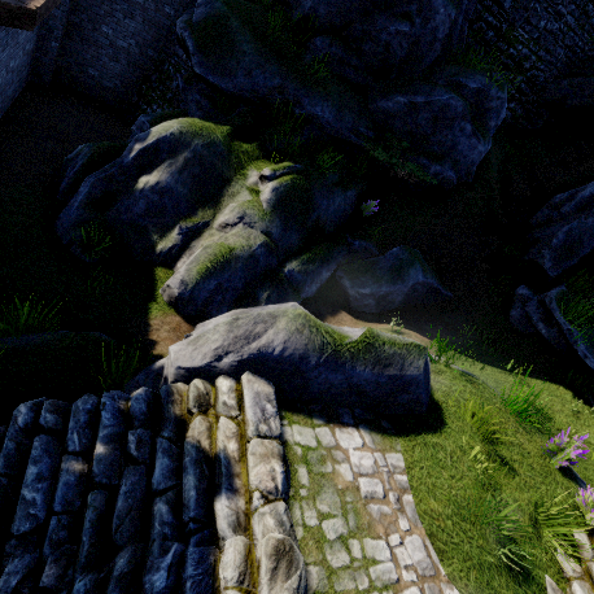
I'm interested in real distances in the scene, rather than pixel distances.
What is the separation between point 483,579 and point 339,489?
6.50 ft

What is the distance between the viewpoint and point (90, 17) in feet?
39.8

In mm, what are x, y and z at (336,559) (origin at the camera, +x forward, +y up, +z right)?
(4545, -2627, 390)

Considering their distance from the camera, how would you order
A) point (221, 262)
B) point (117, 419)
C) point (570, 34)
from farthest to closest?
point (570, 34) → point (221, 262) → point (117, 419)

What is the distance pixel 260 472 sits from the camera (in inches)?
182

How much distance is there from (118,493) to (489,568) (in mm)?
4414

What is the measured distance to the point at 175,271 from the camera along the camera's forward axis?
30.0 feet

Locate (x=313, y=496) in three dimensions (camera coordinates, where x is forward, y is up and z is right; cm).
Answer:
(489, -218, 17)

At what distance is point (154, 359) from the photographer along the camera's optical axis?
7.03m

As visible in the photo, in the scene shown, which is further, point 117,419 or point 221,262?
point 221,262

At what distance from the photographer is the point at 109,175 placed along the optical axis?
28.2 feet

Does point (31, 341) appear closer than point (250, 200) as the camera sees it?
Yes

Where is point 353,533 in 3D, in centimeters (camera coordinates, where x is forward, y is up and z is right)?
(486, -254, 60)

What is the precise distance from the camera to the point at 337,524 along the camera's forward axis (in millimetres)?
4827

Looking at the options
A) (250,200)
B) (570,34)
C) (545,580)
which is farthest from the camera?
(570,34)

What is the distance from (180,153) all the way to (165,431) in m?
6.17

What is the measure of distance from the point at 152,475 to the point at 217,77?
29.1 ft

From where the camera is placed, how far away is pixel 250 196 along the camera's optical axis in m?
9.35

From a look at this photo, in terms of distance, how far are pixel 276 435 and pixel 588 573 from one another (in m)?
4.55

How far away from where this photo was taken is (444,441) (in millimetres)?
6490

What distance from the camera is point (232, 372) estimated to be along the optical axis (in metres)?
5.34

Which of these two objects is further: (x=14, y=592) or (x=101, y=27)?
(x=101, y=27)

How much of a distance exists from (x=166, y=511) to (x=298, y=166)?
7696mm
